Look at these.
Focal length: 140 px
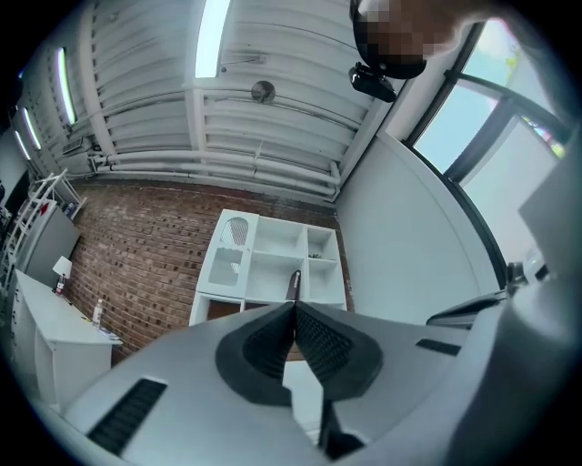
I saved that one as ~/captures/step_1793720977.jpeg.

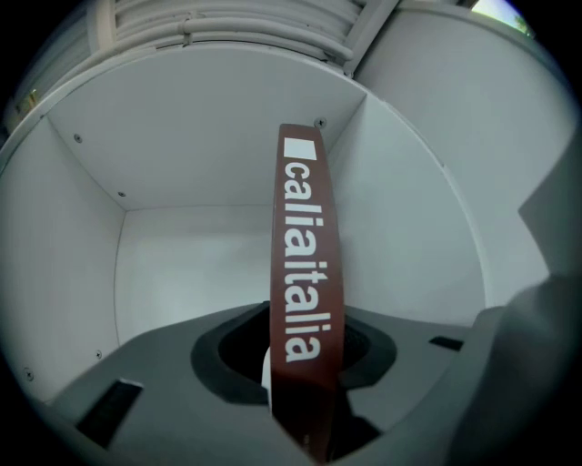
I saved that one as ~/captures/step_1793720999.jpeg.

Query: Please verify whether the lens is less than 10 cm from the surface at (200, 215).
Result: Nope
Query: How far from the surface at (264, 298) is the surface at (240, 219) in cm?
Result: ~14.9 cm
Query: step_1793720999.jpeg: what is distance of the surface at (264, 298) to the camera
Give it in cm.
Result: The surface at (264, 298) sits about 21.7 cm away.
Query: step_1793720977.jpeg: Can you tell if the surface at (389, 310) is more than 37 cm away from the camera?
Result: Yep
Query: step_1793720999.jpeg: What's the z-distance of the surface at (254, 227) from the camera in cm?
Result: Roughly 25.6 cm from the viewpoint.
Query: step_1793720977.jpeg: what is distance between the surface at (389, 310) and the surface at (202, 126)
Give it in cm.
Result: Straight line: 262.4 cm.
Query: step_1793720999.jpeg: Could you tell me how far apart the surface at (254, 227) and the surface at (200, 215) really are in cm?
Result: About 10.5 cm.
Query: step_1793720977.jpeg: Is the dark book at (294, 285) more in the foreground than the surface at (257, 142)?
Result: Yep
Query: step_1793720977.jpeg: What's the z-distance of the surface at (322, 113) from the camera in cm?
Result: That's 119.7 cm.
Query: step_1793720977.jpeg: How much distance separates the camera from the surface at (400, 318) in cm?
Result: Around 71.6 cm.
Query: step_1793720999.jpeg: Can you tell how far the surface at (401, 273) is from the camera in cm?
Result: About 9.8 cm from the camera.
